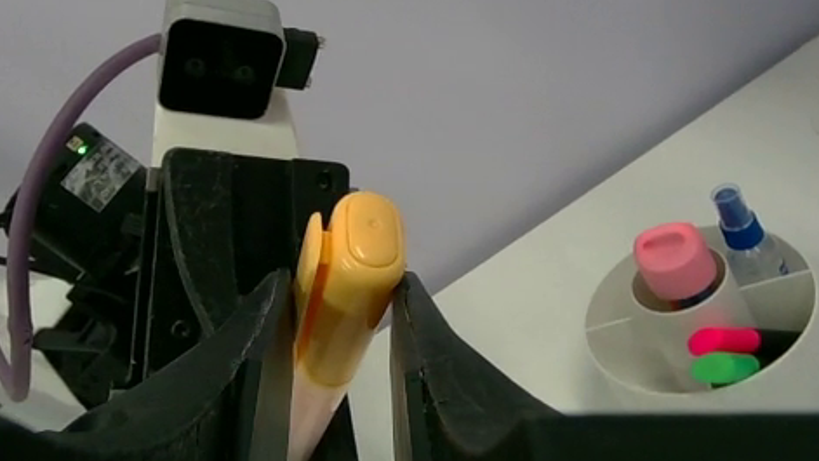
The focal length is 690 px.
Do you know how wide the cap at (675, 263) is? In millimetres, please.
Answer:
41 mm
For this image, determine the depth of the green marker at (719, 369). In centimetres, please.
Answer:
38.8 cm
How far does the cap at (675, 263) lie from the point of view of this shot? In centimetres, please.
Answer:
40.6 cm
